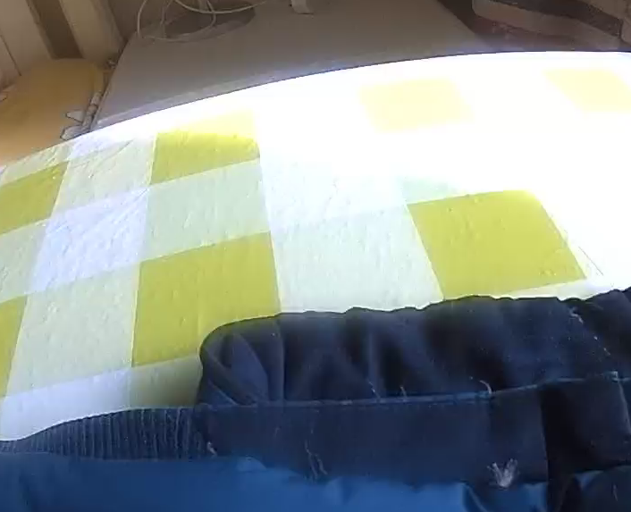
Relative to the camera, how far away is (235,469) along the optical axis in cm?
11.7

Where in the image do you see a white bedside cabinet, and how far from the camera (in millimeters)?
(289, 42), 740 millimeters

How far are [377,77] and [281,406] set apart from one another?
241 millimetres

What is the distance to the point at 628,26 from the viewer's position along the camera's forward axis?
54.1 centimetres

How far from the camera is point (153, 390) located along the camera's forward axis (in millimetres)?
182

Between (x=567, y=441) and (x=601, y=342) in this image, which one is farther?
(x=601, y=342)

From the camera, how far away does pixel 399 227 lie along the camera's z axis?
222mm

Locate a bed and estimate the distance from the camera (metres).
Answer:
(199, 254), 0.227 metres

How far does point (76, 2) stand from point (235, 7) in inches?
10.94

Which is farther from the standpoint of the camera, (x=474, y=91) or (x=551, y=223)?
(x=474, y=91)

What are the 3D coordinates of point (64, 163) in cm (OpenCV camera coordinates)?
(-14.8, -6.1, 30.8)

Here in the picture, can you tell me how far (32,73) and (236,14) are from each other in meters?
0.373

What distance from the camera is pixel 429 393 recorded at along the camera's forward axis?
0.142m

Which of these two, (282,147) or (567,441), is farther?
(282,147)

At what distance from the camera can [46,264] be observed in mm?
243

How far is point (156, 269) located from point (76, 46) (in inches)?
34.30

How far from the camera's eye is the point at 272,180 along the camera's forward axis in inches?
10.09

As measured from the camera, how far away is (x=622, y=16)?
0.599m

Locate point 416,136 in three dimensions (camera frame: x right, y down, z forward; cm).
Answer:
(5.0, -6.1, 26.8)
